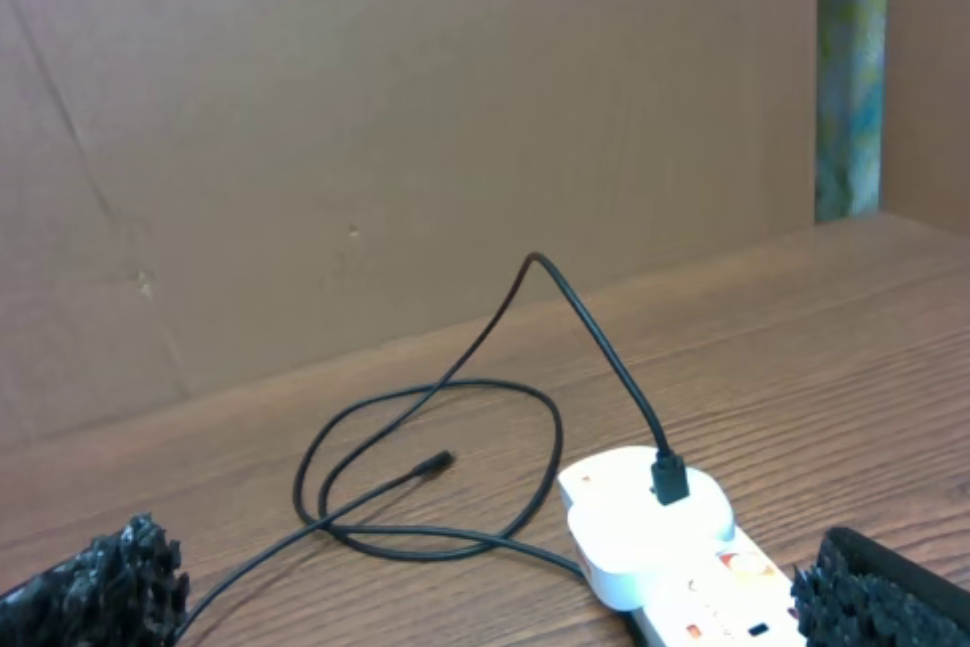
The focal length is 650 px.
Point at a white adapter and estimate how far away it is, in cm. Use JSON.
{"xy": [678, 570], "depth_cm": 26.9}
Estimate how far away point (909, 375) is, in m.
0.415
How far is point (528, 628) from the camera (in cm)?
30.3
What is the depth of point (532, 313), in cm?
62.1
